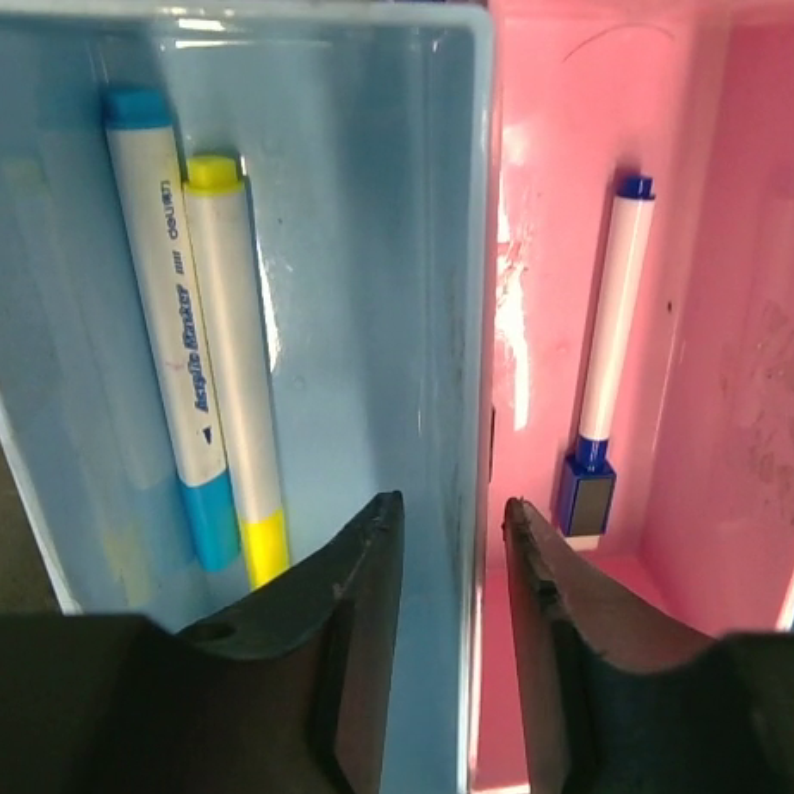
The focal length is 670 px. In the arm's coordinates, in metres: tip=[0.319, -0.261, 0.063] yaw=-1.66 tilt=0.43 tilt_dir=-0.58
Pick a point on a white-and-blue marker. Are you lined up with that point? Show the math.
White-and-blue marker: at (138, 112)
Spot straight below the gripper: (420, 405)
Error right in the image: about -0.059 m
Error up in the image: about 0.077 m
Image right, in the arm's axes = (cos(yaw), sin(yaw)) = (cos(-1.66), sin(-1.66)) = (-0.089, -0.996)
Image up, in the arm's axes = (-sin(yaw), cos(yaw)) = (0.996, -0.089)
Move = error right * image right + error up * image up = -0.059 * (-0.089, -0.996) + 0.077 * (0.996, -0.089) = (0.082, 0.052) m
New position = tip + move = (0.319, -0.261) + (0.082, 0.052) = (0.401, -0.209) m
Distance to move = sqrt(0.082^2 + 0.052^2) = 0.097 m
Lined up (within 0.02 m)? 0.097 >= 0.02, so no
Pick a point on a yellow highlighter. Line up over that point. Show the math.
Yellow highlighter: at (217, 214)
Spot straight below the gripper: (420, 405)
Error right in the image: about -0.046 m
Error up in the image: about 0.056 m
Image right, in the arm's axes = (cos(yaw), sin(yaw)) = (cos(-1.66), sin(-1.66)) = (-0.089, -0.996)
Image up, in the arm's axes = (-sin(yaw), cos(yaw)) = (0.996, -0.089)
Move = error right * image right + error up * image up = -0.046 * (-0.089, -0.996) + 0.056 * (0.996, -0.089) = (0.060, 0.041) m
New position = tip + move = (0.319, -0.261) + (0.060, 0.041) = (0.379, -0.220) m
Distance to move = sqrt(0.060^2 + 0.041^2) = 0.073 m
Lined up already (within 0.02 m)? 0.073 >= 0.02, so no
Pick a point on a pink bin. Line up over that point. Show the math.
Pink bin: at (789, 124)
Spot straight below the gripper: (420, 405)
Error right in the image: about 0.074 m
Error up in the image: about 0.077 m
Image right, in the arm's axes = (cos(yaw), sin(yaw)) = (cos(-1.66), sin(-1.66)) = (-0.089, -0.996)
Image up, in the arm's axes = (-sin(yaw), cos(yaw)) = (0.996, -0.089)
Move = error right * image right + error up * image up = 0.074 * (-0.089, -0.996) + 0.077 * (0.996, -0.089) = (0.070, -0.081) m
New position = tip + move = (0.319, -0.261) + (0.070, -0.081) = (0.389, -0.342) m
Distance to move = sqrt(0.070^2 + (-0.081)^2) = 0.107 m
Lined up already (within 0.02 m)? 0.107 >= 0.02, so no
